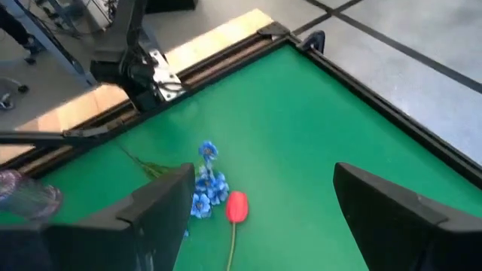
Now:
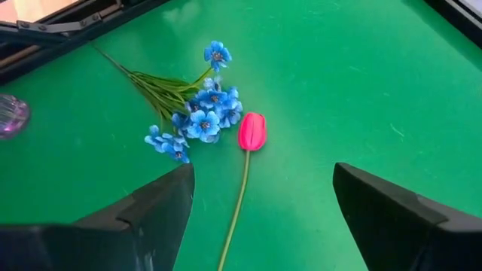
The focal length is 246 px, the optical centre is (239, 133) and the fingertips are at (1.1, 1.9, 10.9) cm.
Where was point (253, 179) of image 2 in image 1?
[239, 246]
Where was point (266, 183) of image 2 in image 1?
[249, 249]
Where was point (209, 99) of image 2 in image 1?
[203, 183]
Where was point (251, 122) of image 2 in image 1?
[235, 198]
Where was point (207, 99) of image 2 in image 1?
[201, 184]
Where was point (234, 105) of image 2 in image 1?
[222, 186]
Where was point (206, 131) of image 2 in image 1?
[200, 209]
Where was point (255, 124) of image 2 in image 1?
[238, 200]
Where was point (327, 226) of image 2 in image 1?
out of view
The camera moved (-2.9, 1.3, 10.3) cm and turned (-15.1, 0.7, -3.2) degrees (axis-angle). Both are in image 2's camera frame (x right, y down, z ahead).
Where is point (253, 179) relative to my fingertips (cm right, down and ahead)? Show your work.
Same point in image 1: (239, 246)
Lens distortion: small
Corrected for the turn = (239, 246) rotated by (15.1, -0.7, 3.2) degrees = (232, 174)
Disparity in x = 232 - 253 = -21 px
Pixels from centre = 232 - 239 = -7 px
Depth = (focal length · move right - pixels from centre · move ahead) / disparity = (246 · (-2.9) - (-7) · 10.3) / (-21) = (-713.4 - (-72.1)) / (-21) = -641.3 / (-21) = 30.5 cm
Right of the camera = (x - centre x) · depth / focal length = (253 - 239) · 30.5 / 246 = 1.7 cm
Down from the camera = (y - centre y) · depth / focal length = (179 - 133) · 30.5 / 246 = 5.7 cm
From the fingertips = (right, down, depth) - fingertips = (1.7, 5.7, 30.5) - (1.1, 1.9, 10.9) = (0.6, 3.8, 19.6) cm
If I closed now, would that point be between the fingertips? no
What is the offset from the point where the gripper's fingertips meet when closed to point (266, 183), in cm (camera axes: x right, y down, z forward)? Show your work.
Same point in image 1: (249, 249)
Lens distortion: small
Corrected for the turn = (249, 249) rotated by (15.1, -0.7, 3.2) degrees = (241, 177)
Disparity in x = 241 - 266 = -25 px
Pixels from centre = 241 - 239 = 2 px
Depth = (focal length · move right - pixels from centre · move ahead) / disparity = (246 · (-2.9) - 2 · 10.3) / (-25) = (-713.4 - 20.6) / (-25) = -734 / (-25) = 29.4 cm
Right of the camera = (x - centre x) · depth / focal length = (266 - 239) · 29.4 / 246 = 3.2 cm
Down from the camera = (y - centre y) · depth / focal length = (183 - 133) · 29.4 / 246 = 6.0 cm
From the fingertips = (right, down, depth) - fingertips = (3.2, 6.0, 29.4) - (1.1, 1.9, 10.9) = (2.1, 4.1, 18.5) cm
If I closed now, would that point be between the fingertips? no
